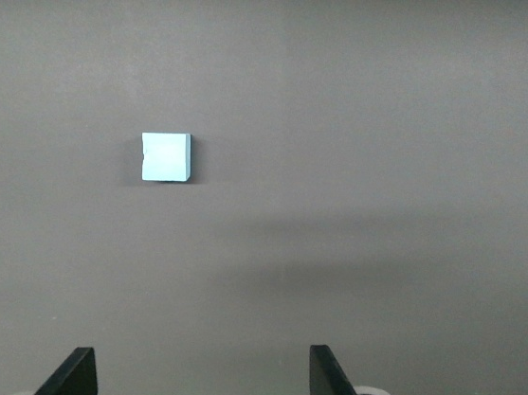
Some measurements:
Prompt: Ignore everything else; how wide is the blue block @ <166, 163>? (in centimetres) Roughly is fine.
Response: 6 centimetres

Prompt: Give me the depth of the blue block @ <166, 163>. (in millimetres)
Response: 487 millimetres

